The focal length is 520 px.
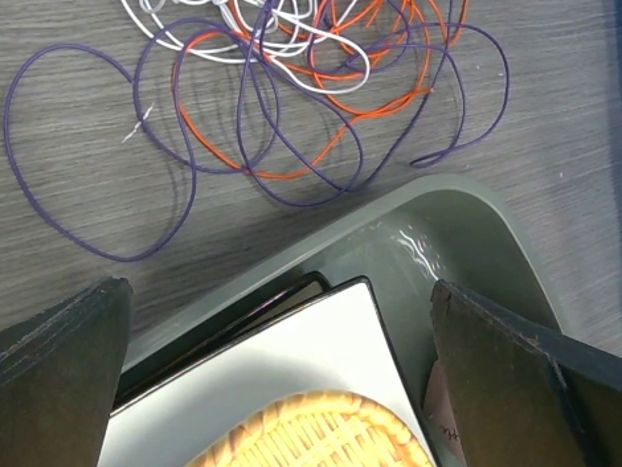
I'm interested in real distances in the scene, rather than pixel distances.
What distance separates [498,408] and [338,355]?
162 mm

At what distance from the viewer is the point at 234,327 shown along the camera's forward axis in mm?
251

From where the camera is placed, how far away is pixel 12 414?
0.274 feet

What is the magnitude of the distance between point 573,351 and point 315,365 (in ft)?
0.583

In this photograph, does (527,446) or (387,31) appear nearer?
(527,446)

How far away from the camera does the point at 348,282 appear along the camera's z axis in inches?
10.28

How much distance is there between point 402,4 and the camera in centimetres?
32.2

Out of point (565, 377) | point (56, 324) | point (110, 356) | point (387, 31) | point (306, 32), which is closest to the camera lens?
point (565, 377)

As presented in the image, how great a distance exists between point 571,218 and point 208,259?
11.16 inches

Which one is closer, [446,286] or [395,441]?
[446,286]

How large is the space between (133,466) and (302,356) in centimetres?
9.0

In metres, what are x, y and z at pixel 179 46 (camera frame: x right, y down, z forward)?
(-0.069, -0.098, 0.269)

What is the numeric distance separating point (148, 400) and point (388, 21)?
26.1cm

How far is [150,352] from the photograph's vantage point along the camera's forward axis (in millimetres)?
197

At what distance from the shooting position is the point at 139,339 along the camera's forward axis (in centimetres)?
19.7

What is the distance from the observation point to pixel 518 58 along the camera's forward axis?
1.247 ft

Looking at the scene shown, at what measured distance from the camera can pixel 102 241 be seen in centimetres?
25.0

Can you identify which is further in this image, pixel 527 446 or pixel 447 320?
pixel 447 320

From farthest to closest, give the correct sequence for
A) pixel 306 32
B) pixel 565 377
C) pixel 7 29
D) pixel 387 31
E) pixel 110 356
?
pixel 387 31, pixel 306 32, pixel 7 29, pixel 110 356, pixel 565 377

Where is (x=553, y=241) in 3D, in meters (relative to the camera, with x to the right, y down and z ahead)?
(0.180, 0.006, 0.391)

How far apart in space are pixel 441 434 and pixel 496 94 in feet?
0.760

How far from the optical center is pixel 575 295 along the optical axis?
0.400 metres

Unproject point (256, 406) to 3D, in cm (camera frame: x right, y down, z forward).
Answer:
(-2.6, 8.3, 24.8)
